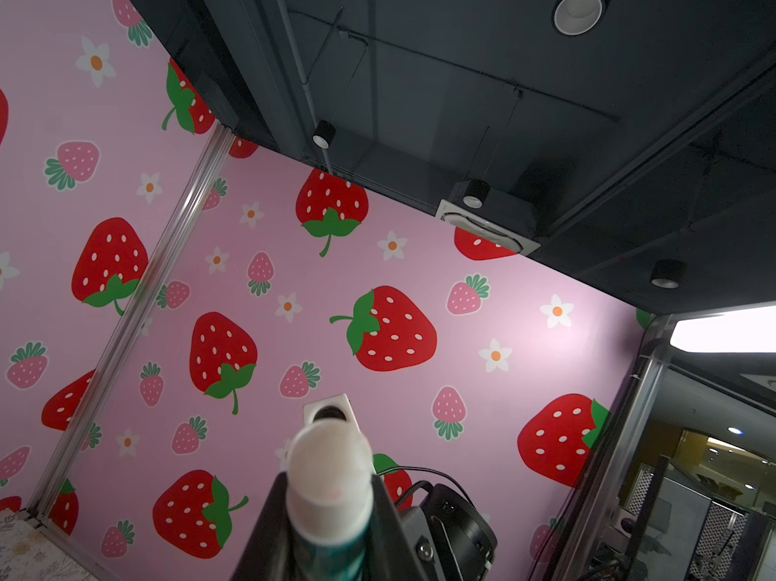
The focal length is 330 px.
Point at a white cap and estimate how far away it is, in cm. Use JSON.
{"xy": [331, 470], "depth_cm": 6.7}
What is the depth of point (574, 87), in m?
2.111
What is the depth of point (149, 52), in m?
0.608
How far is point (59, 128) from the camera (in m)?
0.529
